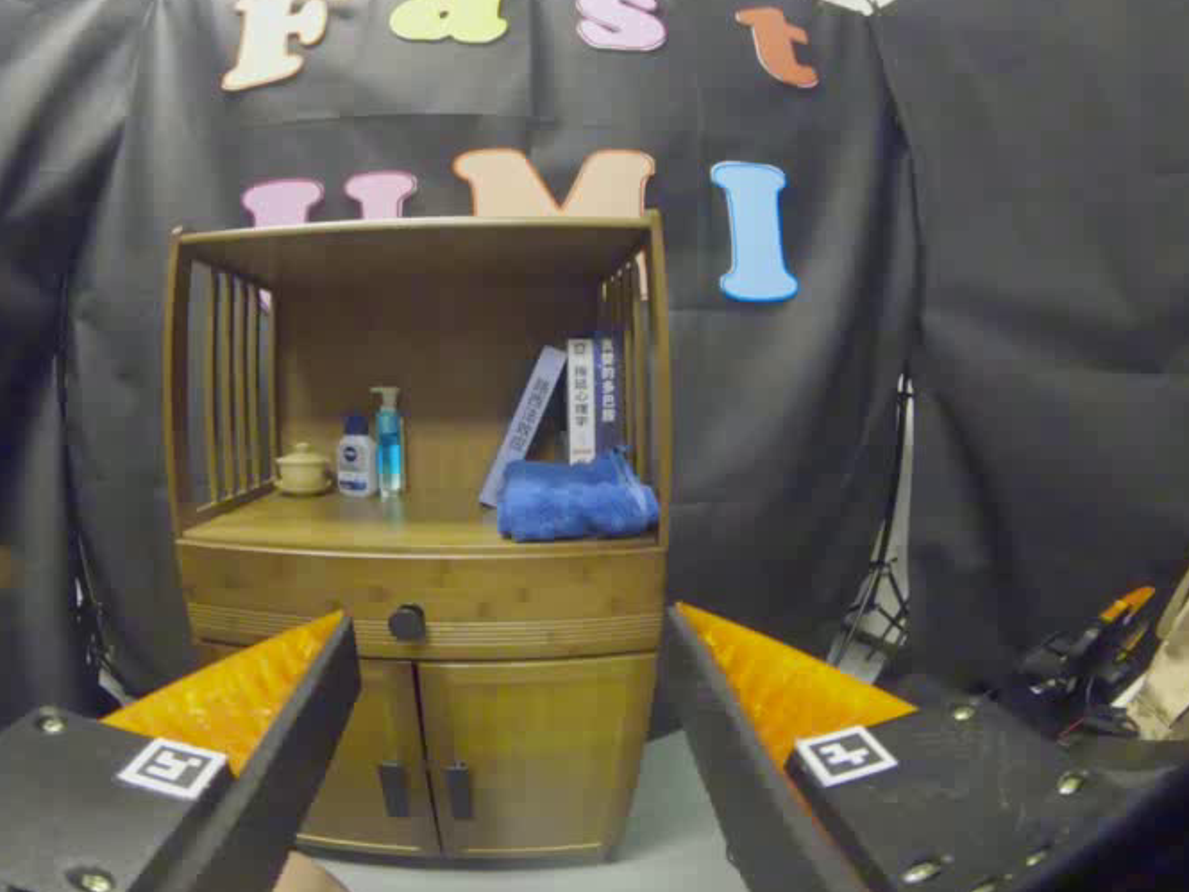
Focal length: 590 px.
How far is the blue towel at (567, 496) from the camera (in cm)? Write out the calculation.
Actual size: about 16.2 cm
Edge pixels: (502, 500), (653, 492)
Size in the image = sqrt((653 - 502)^2 + (500 - 492)^2) = 151 px
Depth = focal length * actual size / size in the image = 590 * 16.2 / 151 = 63.3 cm
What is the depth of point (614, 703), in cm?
59.4
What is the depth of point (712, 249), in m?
0.990
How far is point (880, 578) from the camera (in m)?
1.121
